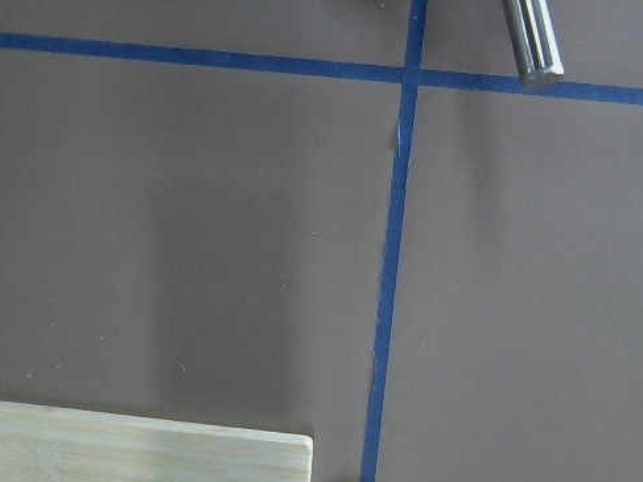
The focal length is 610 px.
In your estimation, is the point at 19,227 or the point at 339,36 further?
the point at 19,227

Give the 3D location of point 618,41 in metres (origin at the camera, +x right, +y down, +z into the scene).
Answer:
(0.184, -0.123, 0.369)

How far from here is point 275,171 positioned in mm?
395

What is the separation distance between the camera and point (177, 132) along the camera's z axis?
39.9 cm

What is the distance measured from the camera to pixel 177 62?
0.395 meters

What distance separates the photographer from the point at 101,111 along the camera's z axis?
402 millimetres

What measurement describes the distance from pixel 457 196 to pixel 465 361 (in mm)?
107

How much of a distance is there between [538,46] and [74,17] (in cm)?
29.4

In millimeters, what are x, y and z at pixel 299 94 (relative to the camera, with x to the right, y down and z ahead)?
(-14, -94, 390)

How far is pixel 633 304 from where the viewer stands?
1.246ft

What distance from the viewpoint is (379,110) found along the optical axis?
386mm

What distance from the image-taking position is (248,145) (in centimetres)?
39.5

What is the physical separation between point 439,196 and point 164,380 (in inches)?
8.61

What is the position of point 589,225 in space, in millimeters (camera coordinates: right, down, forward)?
(169, -10, 379)

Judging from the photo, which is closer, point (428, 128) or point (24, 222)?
point (428, 128)

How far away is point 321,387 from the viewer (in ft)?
1.318

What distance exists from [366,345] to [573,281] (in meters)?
0.139

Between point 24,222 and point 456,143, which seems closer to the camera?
point 456,143

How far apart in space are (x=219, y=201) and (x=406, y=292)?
13.5 cm

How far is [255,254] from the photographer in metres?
0.400

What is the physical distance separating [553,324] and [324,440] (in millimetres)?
168
